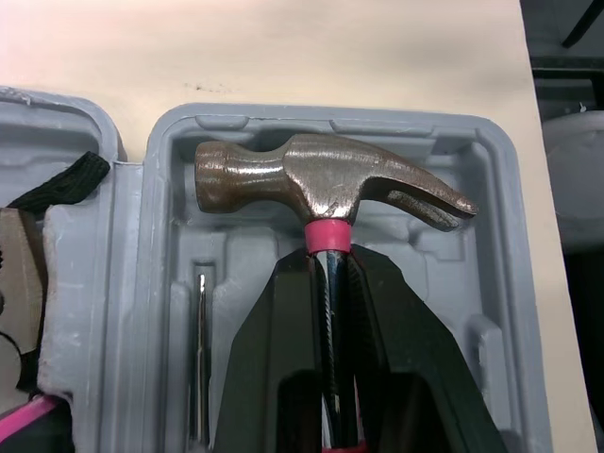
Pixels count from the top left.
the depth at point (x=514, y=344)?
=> Depth: 118 millimeters.
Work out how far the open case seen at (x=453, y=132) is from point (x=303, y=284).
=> It comes to 87 millimeters.
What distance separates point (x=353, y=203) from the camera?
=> Point (x=353, y=203) sits about 97 millimeters away.
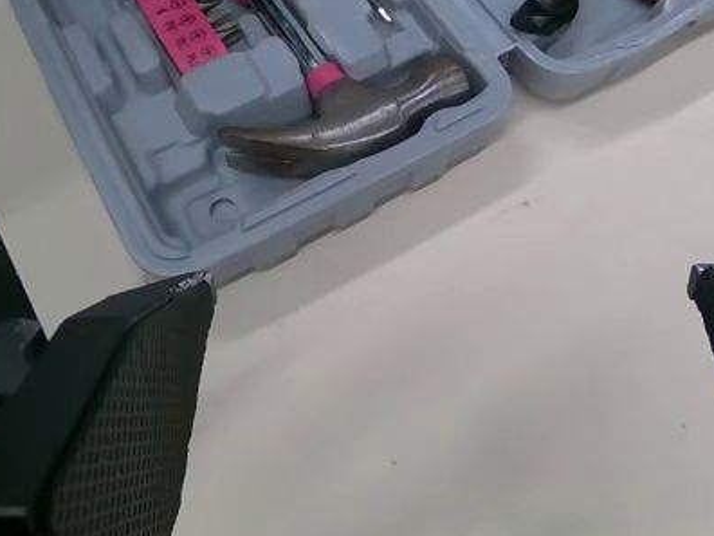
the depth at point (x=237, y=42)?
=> Depth: 230 millimeters.
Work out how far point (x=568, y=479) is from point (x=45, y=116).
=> It comes to 193 millimeters.
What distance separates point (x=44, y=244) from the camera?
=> Point (x=44, y=244) sits about 213 millimeters away.
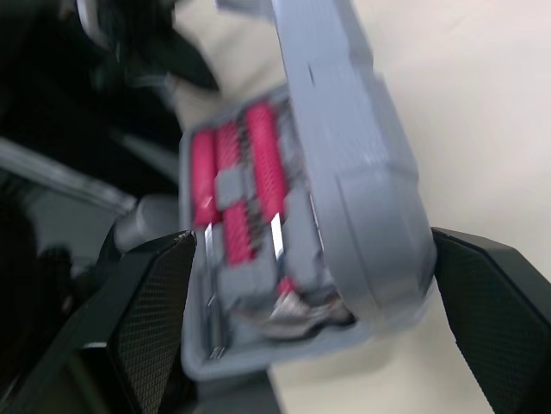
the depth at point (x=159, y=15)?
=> Depth: 240 millimeters.
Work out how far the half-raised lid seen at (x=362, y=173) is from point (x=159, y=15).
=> It comes to 236 millimeters.
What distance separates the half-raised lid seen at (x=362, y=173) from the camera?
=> The half-raised lid seen at (x=362, y=173) sits about 75 millimeters away.
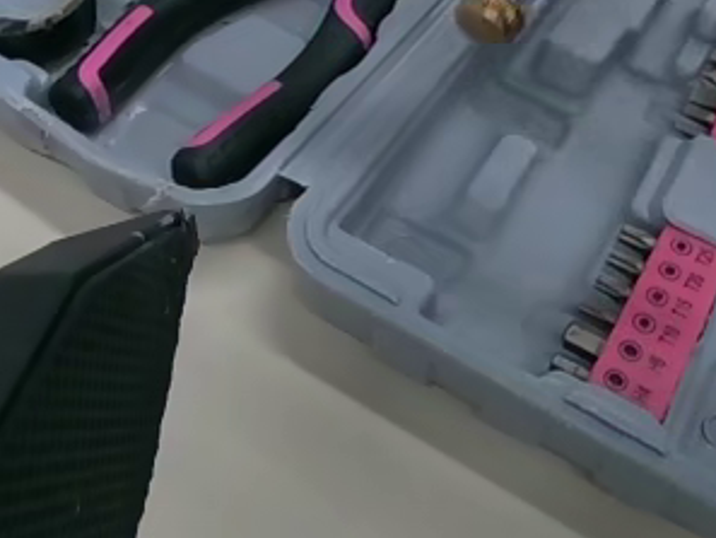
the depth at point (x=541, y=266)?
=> Depth: 209 millimeters.
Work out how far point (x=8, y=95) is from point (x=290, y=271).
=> It comes to 74 millimeters.
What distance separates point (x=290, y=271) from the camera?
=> Point (x=290, y=271) sits about 213 millimeters away.
